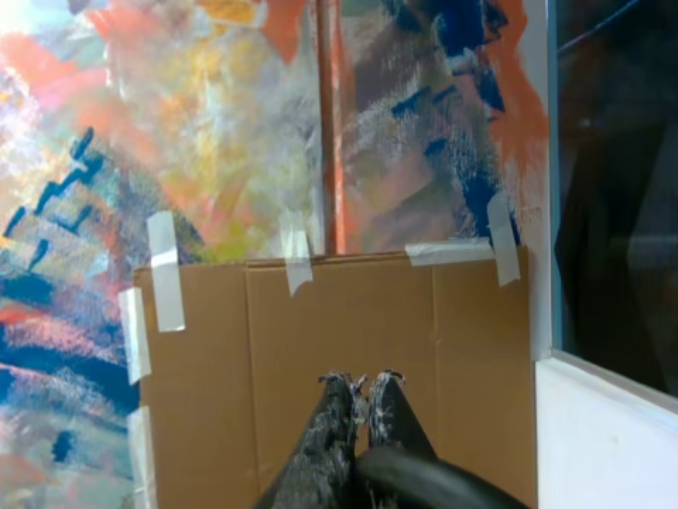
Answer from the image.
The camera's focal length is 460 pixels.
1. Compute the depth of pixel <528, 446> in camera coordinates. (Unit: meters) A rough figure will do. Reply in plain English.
The range from the camera to pixel <528, 446> is 1.00 m.
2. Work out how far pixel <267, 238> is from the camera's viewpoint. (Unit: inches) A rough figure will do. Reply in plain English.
Pixel <267, 238> sits 36 in from the camera.
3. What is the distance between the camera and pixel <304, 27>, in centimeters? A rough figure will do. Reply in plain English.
The camera is separated from pixel <304, 27> by 91 cm.
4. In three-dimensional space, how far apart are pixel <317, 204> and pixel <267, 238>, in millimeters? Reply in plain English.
Pixel <317, 204> and pixel <267, 238> are 121 mm apart.
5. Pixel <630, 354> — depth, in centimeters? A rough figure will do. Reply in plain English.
Pixel <630, 354> lies at roughly 80 cm from the camera.
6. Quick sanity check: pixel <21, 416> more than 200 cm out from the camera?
No.
